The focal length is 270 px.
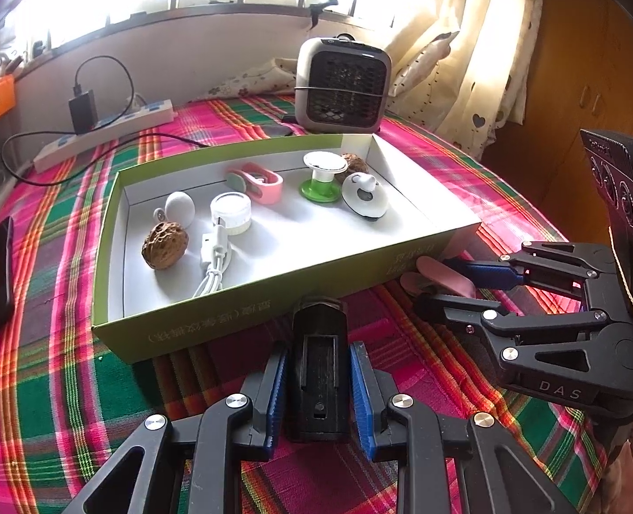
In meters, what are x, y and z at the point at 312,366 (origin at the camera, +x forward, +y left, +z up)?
(0.103, 0.002, -0.044)

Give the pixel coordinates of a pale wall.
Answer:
(213,55)

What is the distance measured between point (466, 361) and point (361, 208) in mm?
128

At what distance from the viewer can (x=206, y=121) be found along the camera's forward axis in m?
0.343

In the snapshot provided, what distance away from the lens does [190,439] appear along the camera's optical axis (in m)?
0.059

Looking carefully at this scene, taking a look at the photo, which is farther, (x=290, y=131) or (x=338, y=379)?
(x=290, y=131)

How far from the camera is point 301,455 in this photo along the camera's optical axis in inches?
3.60

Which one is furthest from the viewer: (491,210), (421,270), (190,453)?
(491,210)

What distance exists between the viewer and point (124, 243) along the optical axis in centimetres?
15.5

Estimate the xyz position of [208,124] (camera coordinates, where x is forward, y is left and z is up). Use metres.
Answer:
(0.333, 0.152, 0.192)

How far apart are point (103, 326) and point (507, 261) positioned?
0.702 ft

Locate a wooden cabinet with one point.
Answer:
(591,77)

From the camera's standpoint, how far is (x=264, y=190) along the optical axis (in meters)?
0.192

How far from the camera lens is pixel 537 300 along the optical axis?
176mm

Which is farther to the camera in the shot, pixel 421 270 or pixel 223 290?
pixel 421 270

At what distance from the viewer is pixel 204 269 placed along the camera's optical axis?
0.494ft

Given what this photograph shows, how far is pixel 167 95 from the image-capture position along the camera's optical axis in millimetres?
420

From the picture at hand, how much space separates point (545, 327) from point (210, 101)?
0.568 metres

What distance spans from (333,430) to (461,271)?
5.06 inches
